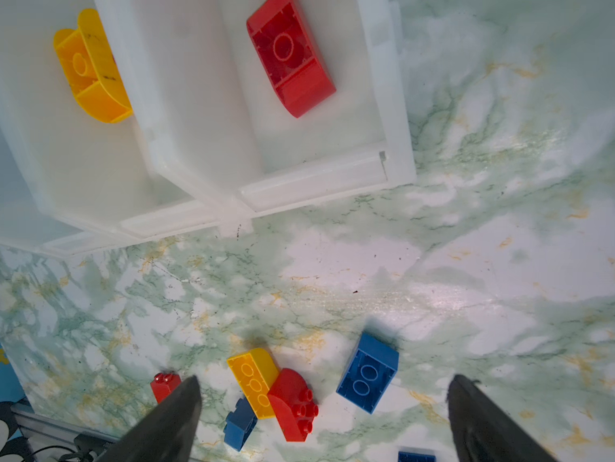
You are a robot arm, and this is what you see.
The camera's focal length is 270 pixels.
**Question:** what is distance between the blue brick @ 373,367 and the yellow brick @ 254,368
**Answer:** around 11.1 centimeters

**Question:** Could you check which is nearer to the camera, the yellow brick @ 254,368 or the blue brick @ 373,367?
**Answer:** the blue brick

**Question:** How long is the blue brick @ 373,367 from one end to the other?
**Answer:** around 5.3 centimeters

